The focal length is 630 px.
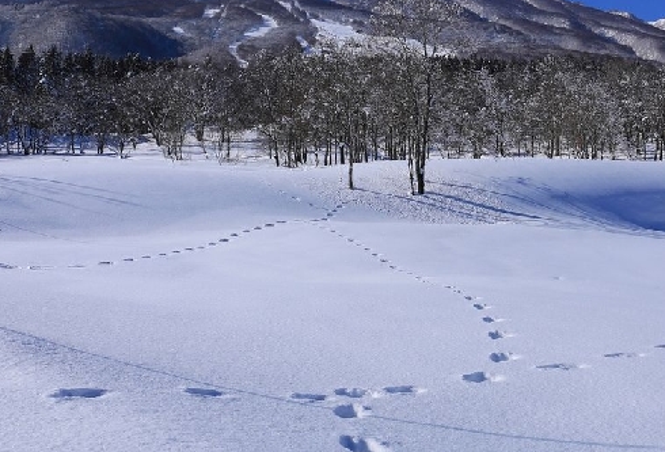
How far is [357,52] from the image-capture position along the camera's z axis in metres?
41.2

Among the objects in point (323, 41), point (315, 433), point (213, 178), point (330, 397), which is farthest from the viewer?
point (323, 41)

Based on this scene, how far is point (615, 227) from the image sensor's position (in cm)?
3360

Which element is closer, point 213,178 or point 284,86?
point 213,178

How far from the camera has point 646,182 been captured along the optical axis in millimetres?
39572

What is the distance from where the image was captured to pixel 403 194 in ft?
117

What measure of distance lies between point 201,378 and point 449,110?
70.6 metres

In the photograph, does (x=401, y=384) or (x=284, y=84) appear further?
(x=284, y=84)

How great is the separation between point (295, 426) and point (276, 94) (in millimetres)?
76907

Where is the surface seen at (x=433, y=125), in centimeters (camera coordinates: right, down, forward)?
(1234, -1225, 7542)

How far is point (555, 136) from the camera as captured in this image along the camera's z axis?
7686 centimetres

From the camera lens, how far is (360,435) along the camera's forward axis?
16.5 feet

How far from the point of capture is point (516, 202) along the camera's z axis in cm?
3547

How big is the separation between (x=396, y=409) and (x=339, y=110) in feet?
161

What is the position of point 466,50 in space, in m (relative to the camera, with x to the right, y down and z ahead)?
(7.00, -9.17, 32.15)

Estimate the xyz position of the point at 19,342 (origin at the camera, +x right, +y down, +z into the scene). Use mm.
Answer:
(-3123, 1159, 6581)

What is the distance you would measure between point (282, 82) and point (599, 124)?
4019 centimetres

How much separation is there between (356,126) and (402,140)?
4387 millimetres

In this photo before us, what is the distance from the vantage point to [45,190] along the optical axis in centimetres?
2917

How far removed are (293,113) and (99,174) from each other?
98.8ft

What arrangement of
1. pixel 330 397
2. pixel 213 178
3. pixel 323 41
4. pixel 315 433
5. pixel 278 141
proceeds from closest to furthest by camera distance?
pixel 315 433 < pixel 330 397 < pixel 213 178 < pixel 323 41 < pixel 278 141

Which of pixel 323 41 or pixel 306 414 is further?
pixel 323 41

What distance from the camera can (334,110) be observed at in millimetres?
53578
